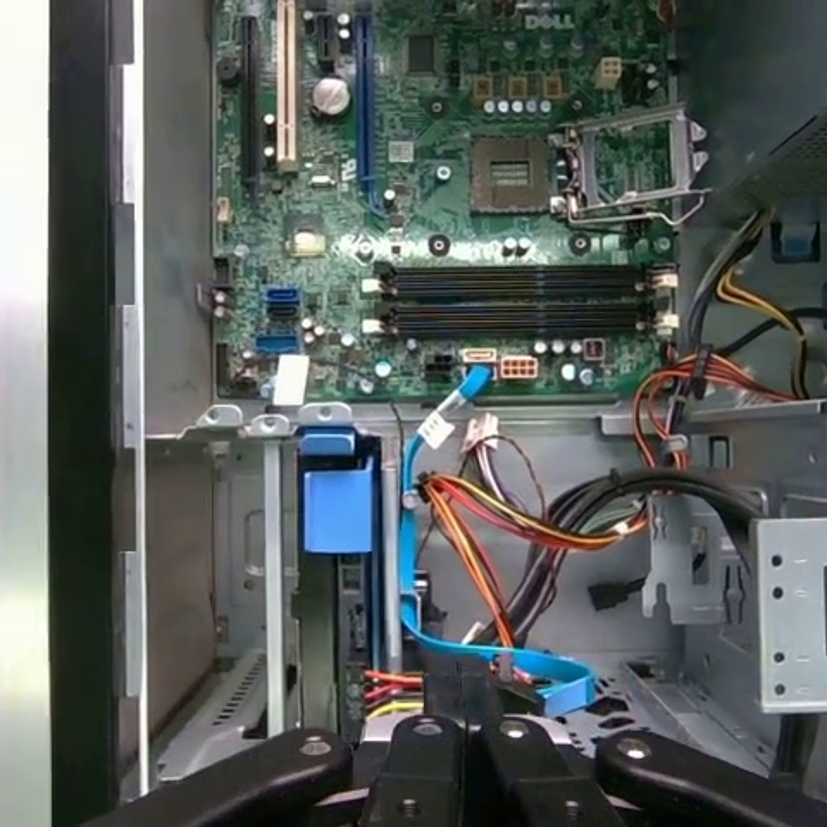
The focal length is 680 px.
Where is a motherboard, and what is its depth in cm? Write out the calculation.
Pixel: (450, 176)
Endpoints: (217, 200), (674, 200)
Size in the image = 674 − 217 = 457 px
Real size ≈ 23.9 cm
Distance from the camera = focal length × real size ÷ size in the image = 680 × 23.9 ÷ 457 = 35.6 cm
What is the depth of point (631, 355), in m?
0.360
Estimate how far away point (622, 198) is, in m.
0.348
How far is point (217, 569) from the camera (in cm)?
37.1
